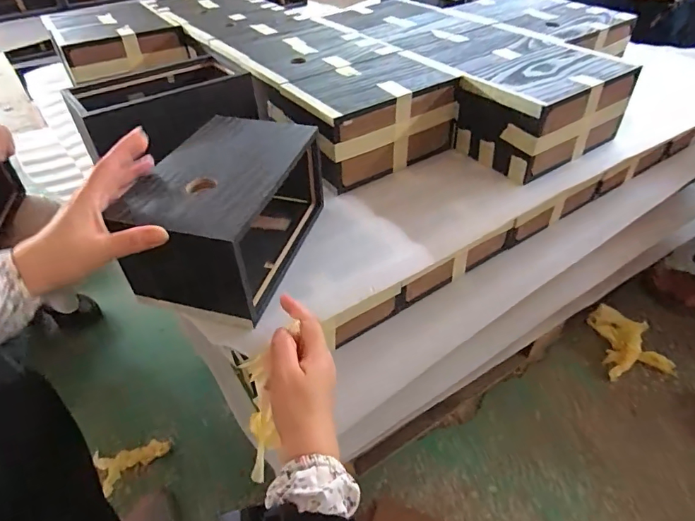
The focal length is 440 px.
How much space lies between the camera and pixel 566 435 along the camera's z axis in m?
0.82

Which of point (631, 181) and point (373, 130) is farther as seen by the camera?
point (631, 181)

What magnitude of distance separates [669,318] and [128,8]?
145.3 cm

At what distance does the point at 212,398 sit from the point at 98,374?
25.7 centimetres

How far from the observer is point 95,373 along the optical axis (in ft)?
3.10

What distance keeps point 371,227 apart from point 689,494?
2.196ft

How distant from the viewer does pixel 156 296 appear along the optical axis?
0.45 metres

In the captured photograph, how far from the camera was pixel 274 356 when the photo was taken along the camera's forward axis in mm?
376

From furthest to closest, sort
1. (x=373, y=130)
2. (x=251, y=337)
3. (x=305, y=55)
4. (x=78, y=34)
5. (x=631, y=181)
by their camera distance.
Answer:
(x=78, y=34) > (x=631, y=181) > (x=305, y=55) > (x=373, y=130) > (x=251, y=337)

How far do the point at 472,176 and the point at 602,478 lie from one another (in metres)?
0.57

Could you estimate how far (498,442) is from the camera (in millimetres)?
865

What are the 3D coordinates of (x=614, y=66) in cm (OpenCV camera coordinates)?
(37.4, -27.2, 62.3)

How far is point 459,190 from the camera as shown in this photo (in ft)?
1.98

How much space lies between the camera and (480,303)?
578 millimetres

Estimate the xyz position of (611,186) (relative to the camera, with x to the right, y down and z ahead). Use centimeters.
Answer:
(46.8, -13.1, 78.8)

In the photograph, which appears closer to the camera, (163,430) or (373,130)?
(373,130)

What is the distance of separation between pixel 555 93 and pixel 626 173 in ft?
1.02

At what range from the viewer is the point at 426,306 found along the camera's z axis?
0.59m

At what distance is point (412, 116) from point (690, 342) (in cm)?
86.5

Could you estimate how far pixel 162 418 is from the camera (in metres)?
0.89

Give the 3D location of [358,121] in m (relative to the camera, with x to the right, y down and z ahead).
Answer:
(0.014, -0.176, 0.560)

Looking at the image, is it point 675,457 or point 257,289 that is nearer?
point 257,289

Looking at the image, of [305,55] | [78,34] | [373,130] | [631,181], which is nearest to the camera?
[373,130]
